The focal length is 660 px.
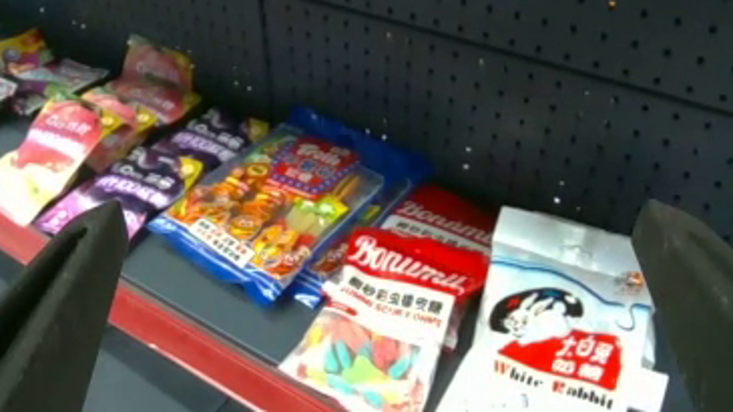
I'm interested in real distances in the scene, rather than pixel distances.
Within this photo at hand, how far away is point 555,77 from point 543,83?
1.2 centimetres

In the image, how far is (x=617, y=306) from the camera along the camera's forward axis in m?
0.524

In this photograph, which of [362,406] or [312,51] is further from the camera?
[312,51]

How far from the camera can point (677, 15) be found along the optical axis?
524 mm

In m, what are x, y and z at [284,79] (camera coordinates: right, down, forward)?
(-0.095, -0.145, 0.776)

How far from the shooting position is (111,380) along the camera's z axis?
982 mm

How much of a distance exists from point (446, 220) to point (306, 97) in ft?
0.780

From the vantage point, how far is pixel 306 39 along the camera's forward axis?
72.7cm

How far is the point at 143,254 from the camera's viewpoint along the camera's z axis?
0.627m

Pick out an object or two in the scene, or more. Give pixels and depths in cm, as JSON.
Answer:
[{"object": "candy bags", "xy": [266, 208], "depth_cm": 63.9}]

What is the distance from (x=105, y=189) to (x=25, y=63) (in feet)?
1.177

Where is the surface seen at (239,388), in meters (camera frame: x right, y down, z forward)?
(-0.107, 0.157, 0.553)

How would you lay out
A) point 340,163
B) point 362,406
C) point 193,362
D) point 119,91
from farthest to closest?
point 119,91
point 340,163
point 193,362
point 362,406

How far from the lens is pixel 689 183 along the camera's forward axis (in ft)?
1.929

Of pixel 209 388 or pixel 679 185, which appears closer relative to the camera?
pixel 679 185

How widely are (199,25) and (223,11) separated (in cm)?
4.9

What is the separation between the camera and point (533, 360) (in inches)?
19.47

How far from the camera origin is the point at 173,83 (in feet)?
2.843
